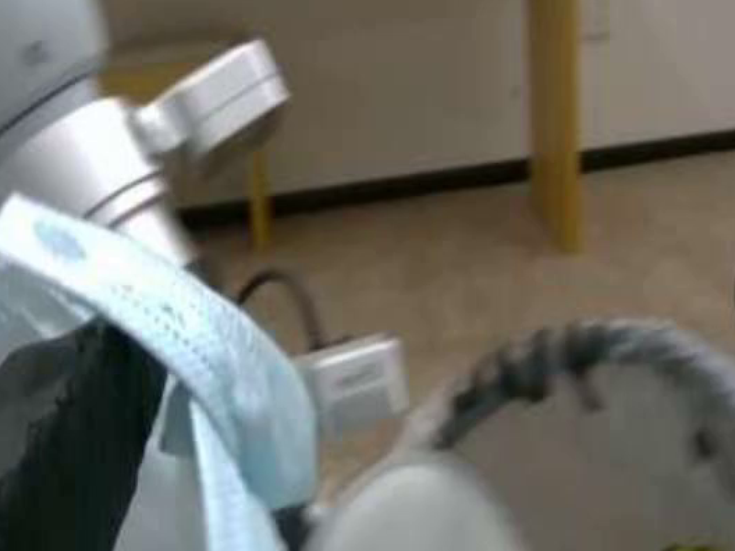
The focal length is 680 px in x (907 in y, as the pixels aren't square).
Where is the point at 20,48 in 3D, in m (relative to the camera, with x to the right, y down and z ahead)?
(-0.123, -0.060, 0.250)

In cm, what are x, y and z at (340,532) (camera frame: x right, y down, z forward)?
(-0.9, 6.7, 23.6)

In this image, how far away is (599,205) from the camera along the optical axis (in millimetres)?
1736

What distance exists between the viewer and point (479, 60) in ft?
6.128

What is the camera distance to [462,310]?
137.4 cm

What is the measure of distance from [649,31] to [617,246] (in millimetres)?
606

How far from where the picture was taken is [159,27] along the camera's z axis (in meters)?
1.864

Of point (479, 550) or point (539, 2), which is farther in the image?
point (539, 2)

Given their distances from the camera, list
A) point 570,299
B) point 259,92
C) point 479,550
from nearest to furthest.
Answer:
point 479,550 < point 259,92 < point 570,299

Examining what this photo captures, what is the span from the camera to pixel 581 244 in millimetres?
1518

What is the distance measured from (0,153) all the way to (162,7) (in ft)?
5.667

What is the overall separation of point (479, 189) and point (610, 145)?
394mm

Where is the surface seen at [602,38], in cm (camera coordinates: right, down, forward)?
(65.4, -49.5, 185.9)

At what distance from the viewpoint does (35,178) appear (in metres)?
0.249

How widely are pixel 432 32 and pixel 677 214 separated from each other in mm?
734

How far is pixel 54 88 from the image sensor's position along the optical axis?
0.255m

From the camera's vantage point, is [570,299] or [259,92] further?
[570,299]

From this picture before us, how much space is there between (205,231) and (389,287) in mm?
673

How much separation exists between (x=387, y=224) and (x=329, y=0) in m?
0.476

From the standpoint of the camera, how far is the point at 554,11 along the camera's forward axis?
1465 mm

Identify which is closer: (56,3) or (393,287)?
(56,3)

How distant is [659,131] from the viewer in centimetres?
191.4

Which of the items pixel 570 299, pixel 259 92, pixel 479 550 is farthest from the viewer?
pixel 570 299
